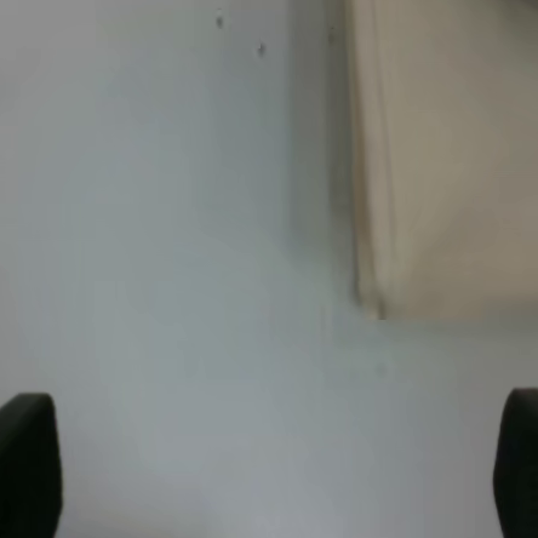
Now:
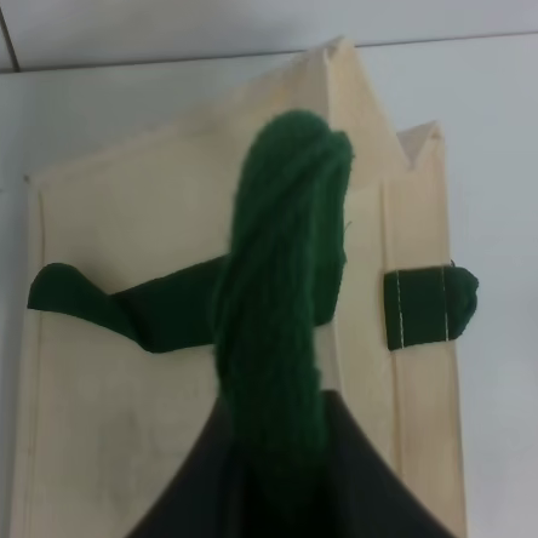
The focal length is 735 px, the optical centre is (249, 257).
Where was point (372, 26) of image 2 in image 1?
out of view
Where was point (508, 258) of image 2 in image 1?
out of view
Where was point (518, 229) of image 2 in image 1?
out of view
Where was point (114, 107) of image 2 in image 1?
out of view
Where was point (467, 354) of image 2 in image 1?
out of view
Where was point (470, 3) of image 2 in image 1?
out of view
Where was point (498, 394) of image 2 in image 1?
out of view
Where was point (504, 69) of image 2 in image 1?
out of view
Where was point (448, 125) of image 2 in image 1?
out of view
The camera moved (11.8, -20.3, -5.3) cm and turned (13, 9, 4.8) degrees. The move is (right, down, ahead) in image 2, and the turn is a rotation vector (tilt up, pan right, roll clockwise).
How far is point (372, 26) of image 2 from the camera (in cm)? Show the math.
Match in image 1: out of view, so can't triangulate
Depth by eye ≈ 50.6 cm
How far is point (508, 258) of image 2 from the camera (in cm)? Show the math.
Match in image 1: out of view, so can't triangulate
Depth by eye ≈ 50.2 cm
